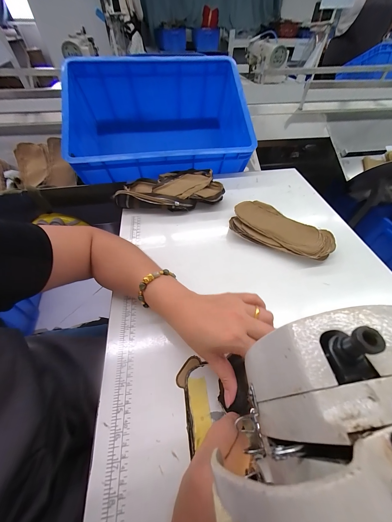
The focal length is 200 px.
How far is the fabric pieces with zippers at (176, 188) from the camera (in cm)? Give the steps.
Opposite edges: (114, 200), (223, 185)
Physical span ≈ 29.3 cm
Apparent span = √((223 − 114)² + (200 − 185)²) = 110 px
Depth = focal length × physical span ÷ apparent span = 200 × 29.3 ÷ 110 = 53.3 cm
